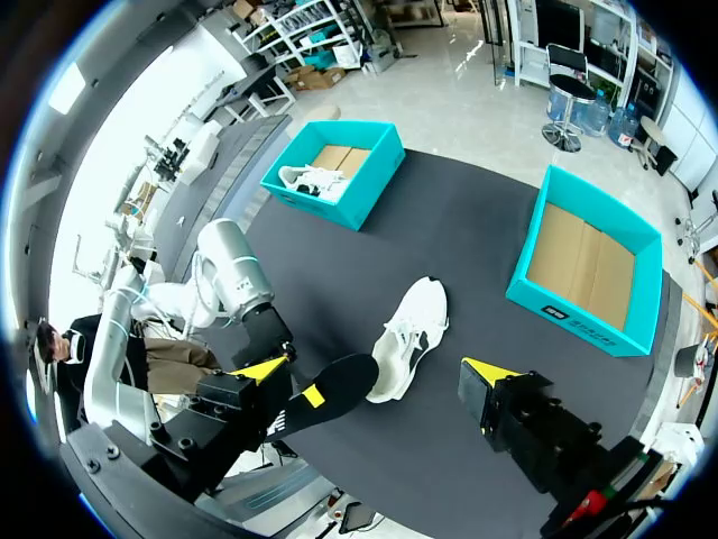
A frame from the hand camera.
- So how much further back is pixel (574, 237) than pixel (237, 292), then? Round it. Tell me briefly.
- Subtracting the depth of pixel (237, 292) from that of pixel (574, 237) gives 10 centimeters.
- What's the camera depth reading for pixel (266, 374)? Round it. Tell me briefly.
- The distance from the camera to pixel (266, 374) is 10 centimeters.
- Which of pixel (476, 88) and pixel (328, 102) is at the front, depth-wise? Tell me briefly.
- Between pixel (476, 88) and pixel (328, 102), the lens is nearest to pixel (476, 88).
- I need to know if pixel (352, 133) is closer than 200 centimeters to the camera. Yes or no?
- yes
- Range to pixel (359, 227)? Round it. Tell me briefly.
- The range from the camera to pixel (359, 227) is 65 centimeters.
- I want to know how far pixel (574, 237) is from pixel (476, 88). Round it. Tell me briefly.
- As the crow flies, pixel (574, 237) to pixel (476, 88) is 231 centimeters.
